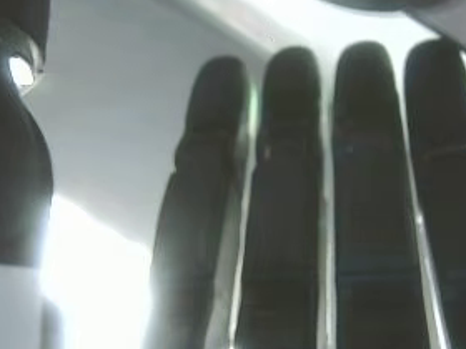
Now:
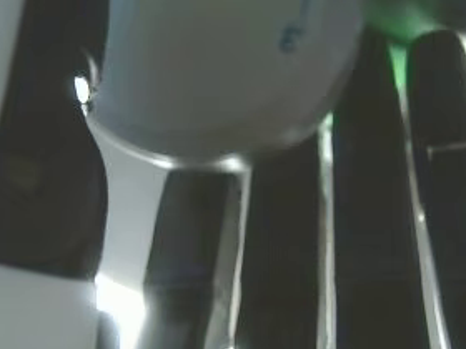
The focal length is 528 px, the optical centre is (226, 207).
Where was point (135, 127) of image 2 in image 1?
out of view
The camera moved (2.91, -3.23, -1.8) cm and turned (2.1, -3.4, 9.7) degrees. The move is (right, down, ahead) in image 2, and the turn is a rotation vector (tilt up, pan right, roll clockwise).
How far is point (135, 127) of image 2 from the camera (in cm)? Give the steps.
Match in image 1: out of view, so can't triangulate
Depth by eye ≈ 10.0 cm
